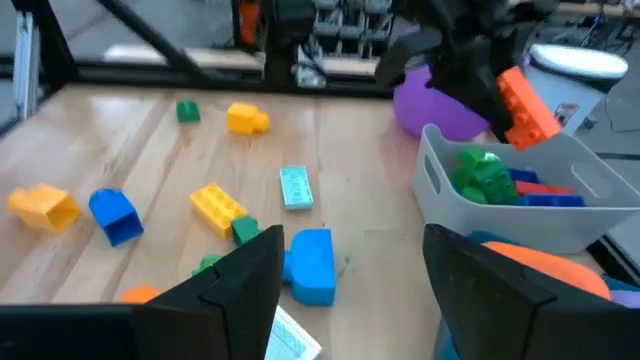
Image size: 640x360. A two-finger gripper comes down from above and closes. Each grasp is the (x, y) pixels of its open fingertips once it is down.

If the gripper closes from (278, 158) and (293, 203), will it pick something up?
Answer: No

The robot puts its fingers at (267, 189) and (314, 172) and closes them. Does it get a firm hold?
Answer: Yes

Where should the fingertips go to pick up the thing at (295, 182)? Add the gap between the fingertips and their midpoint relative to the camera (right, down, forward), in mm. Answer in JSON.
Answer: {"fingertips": [[273, 192], [316, 189]], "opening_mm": 53, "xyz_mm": [-31, 12, 391]}

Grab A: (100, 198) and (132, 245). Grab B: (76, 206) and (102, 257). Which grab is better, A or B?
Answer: A

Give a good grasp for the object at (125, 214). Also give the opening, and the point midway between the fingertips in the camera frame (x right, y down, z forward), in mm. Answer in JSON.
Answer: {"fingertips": [[88, 232], [143, 207]], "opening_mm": 54, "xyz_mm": [-211, 40, 331]}

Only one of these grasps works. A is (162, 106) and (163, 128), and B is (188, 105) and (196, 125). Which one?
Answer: B

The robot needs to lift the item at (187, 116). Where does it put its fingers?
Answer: [[171, 116], [206, 114]]

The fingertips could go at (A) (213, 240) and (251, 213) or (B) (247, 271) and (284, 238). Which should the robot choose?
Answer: A

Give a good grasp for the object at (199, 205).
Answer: [[205, 233], [247, 208]]

